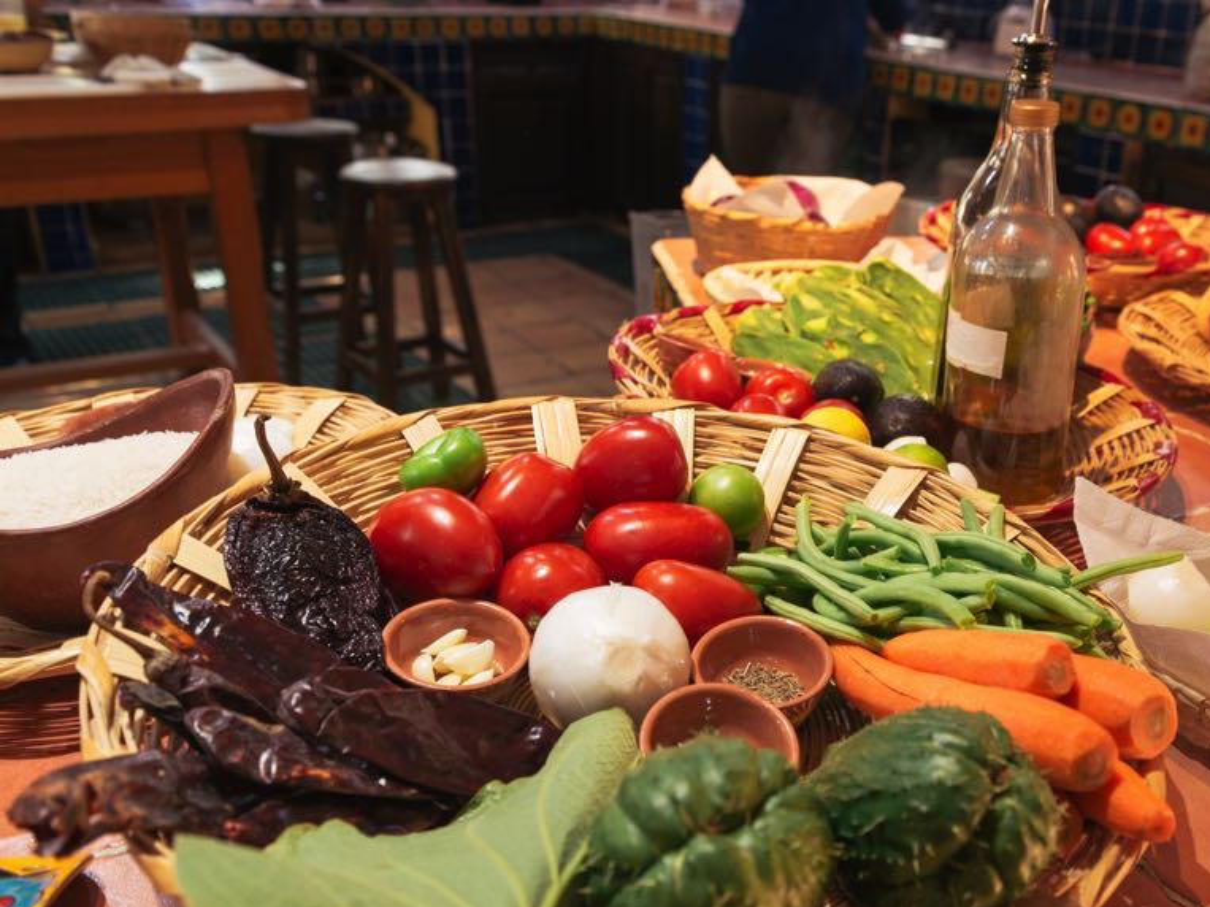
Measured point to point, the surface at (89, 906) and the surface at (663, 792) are 292mm apart.
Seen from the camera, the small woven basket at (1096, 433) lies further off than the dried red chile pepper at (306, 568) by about 360mm.
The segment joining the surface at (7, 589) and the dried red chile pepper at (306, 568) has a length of 157mm.
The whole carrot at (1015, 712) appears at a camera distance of 711mm.
